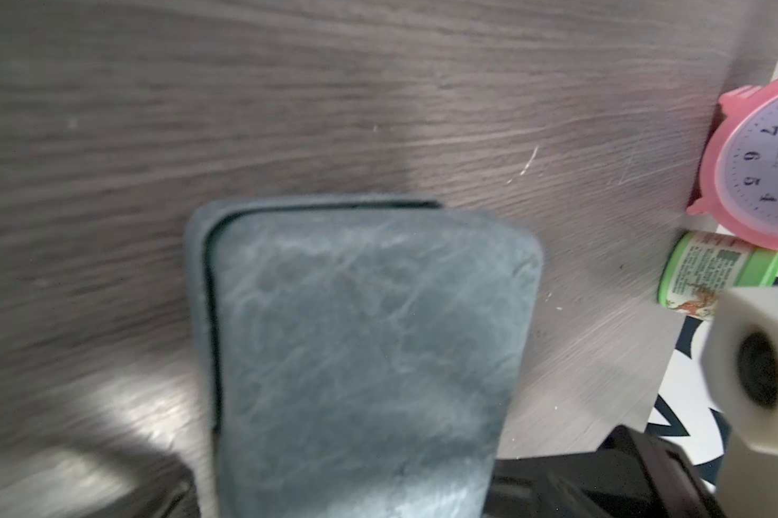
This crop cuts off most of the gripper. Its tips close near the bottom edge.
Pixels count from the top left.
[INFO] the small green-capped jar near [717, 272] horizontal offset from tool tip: Right by 26.3 cm.
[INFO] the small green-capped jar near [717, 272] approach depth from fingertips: 17.7 cm.
